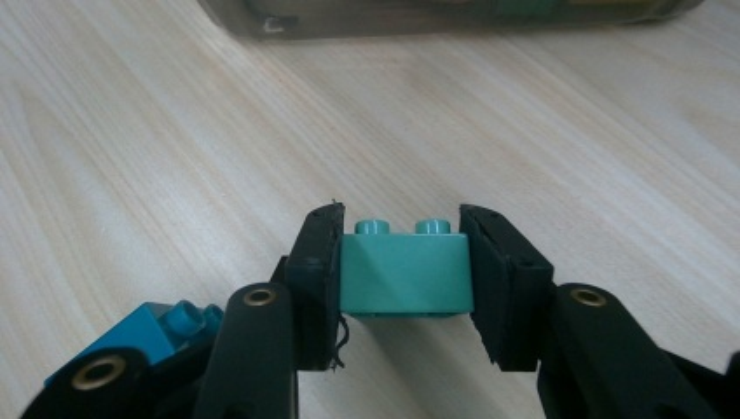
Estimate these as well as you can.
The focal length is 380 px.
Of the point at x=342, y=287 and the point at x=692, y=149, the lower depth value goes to the point at x=342, y=287.
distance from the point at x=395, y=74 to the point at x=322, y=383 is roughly 11.3 cm
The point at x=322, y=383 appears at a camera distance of 11.5 cm.
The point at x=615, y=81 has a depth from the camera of 13.9 cm.
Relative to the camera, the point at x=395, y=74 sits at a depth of 14.7 cm.
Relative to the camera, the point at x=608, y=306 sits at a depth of 6.5 cm.
